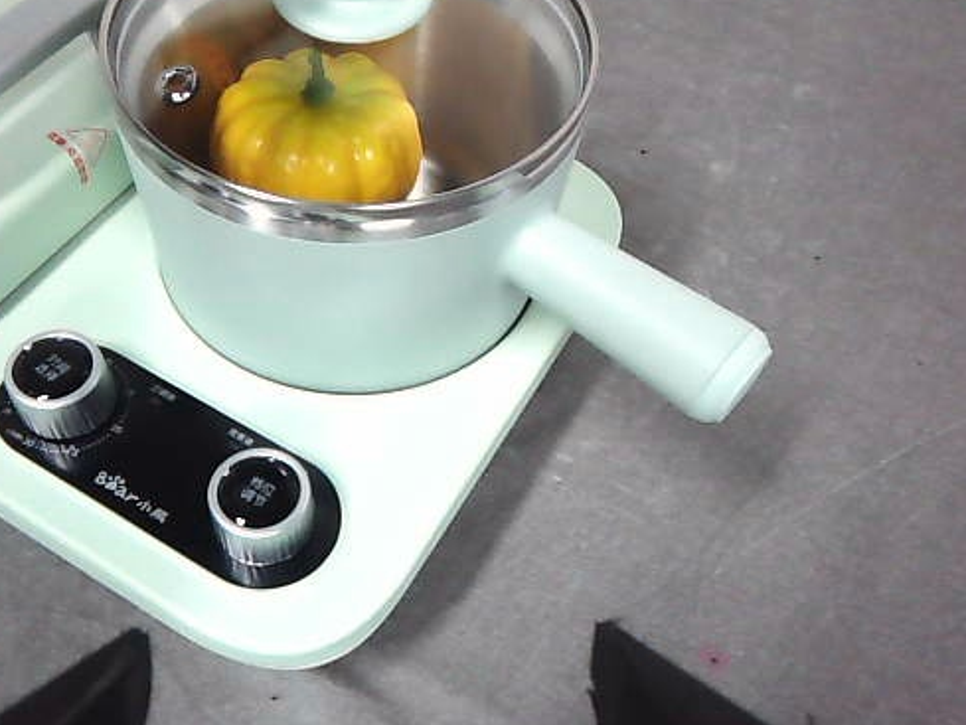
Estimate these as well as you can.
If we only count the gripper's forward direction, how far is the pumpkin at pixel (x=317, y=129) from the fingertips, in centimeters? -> 24
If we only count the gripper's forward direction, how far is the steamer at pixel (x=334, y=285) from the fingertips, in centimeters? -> 17
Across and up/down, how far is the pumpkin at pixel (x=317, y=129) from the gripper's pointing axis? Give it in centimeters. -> 2 to the left, 6 up
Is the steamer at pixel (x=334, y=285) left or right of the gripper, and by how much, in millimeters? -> 11 to the left
